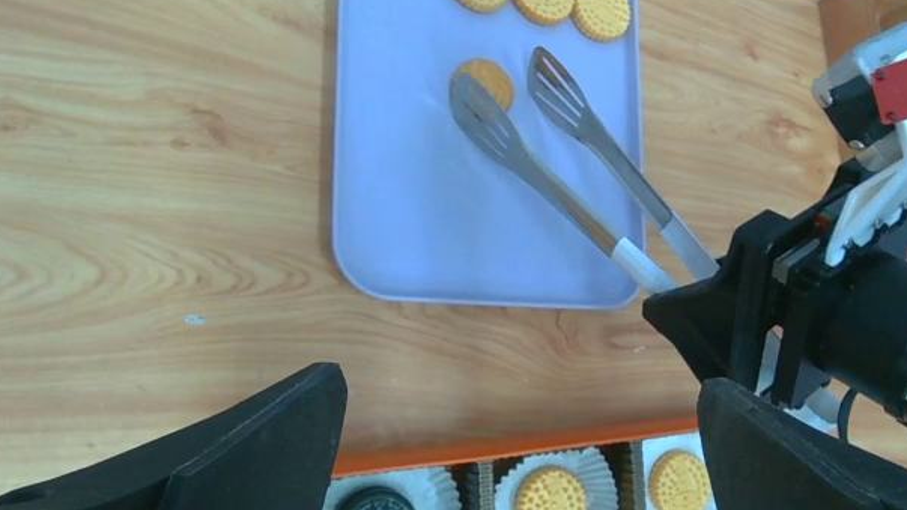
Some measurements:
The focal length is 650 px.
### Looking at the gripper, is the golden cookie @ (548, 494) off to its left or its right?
right

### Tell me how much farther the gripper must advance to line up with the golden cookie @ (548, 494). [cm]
8.8

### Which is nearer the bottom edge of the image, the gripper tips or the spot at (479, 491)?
the spot at (479, 491)

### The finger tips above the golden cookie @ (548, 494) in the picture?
yes

